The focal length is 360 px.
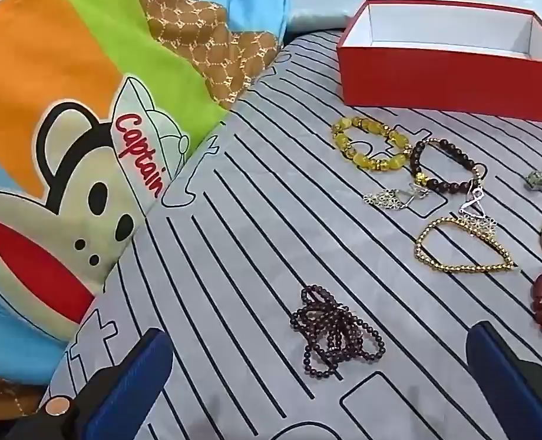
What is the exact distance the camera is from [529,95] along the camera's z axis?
25.5 centimetres

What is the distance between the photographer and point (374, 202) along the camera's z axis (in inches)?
10.04

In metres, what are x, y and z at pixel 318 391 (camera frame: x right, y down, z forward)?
(0.024, 0.093, 0.180)

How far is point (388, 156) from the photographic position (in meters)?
0.286

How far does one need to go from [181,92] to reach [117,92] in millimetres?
95

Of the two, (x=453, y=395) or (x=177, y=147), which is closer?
(x=453, y=395)

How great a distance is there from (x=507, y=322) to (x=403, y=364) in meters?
0.068

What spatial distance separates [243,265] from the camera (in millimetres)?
250

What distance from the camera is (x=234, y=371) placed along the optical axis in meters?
0.200

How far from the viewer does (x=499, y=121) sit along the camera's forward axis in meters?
0.281

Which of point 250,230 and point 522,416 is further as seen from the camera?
point 250,230

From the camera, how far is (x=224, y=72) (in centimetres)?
49.5

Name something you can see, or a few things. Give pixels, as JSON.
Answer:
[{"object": "dark bead strand", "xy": [336, 330]}]

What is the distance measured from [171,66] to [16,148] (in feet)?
0.683

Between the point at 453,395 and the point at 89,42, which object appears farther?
the point at 89,42

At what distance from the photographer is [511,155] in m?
0.251

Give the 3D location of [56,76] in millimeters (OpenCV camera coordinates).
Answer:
(-171, -110, 231)

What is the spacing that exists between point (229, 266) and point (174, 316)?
0.053m
